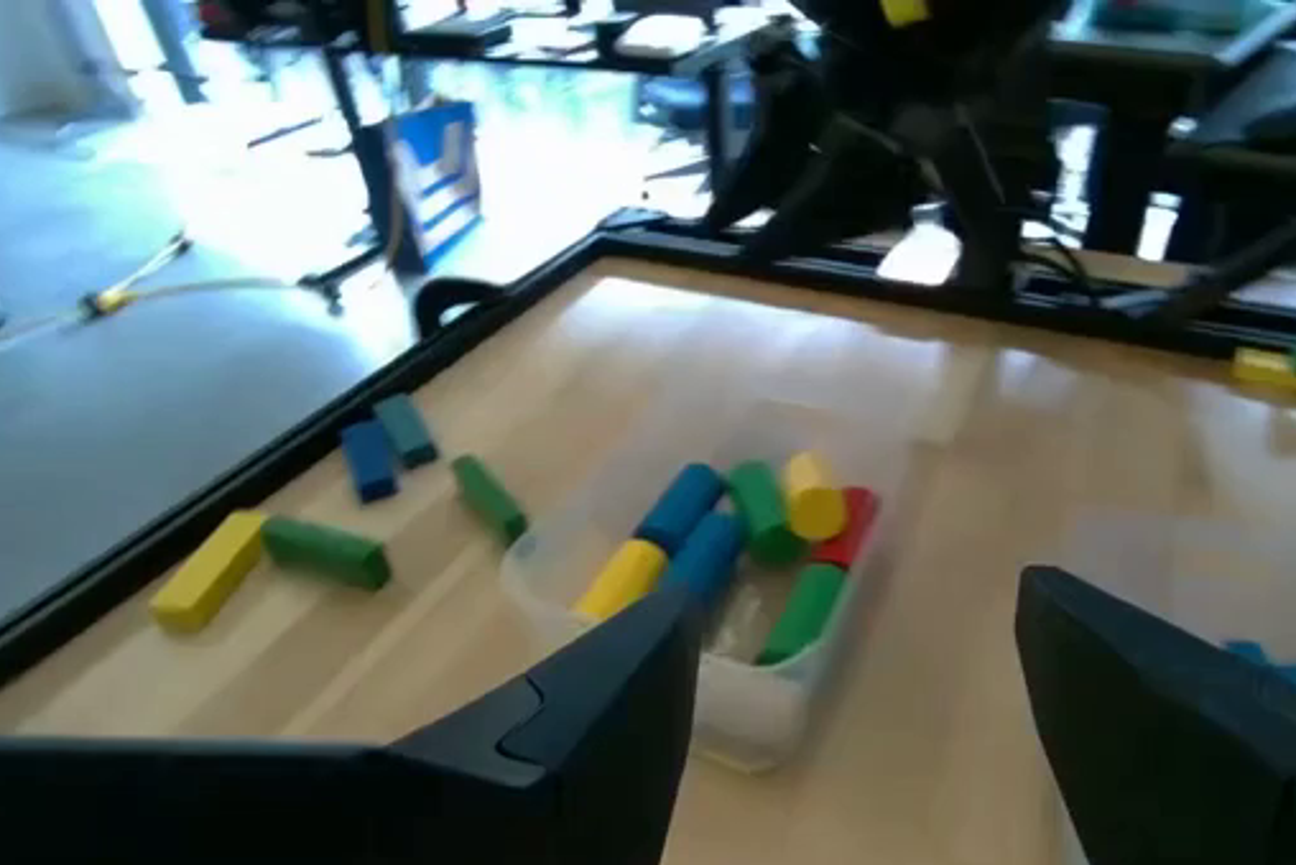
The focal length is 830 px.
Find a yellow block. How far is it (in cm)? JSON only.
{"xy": [184, 603], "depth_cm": 42.7}
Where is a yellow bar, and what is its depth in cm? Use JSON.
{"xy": [815, 506], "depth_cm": 42.5}
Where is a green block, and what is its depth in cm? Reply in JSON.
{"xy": [309, 547], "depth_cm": 45.3}
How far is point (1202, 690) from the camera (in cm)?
7.0
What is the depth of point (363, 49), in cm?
212.5
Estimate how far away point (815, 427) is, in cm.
56.4
